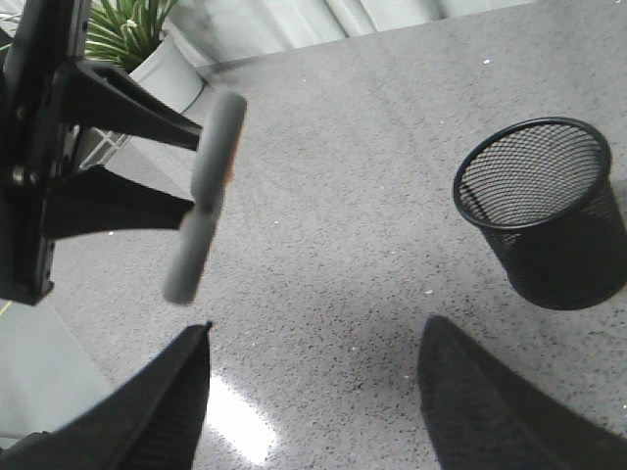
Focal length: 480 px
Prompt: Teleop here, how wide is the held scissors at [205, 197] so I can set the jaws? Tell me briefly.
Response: My estimate is 11 mm.

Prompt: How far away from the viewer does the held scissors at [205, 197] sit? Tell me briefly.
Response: About 162 mm.

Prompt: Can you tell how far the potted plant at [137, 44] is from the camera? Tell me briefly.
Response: 975 mm or so.

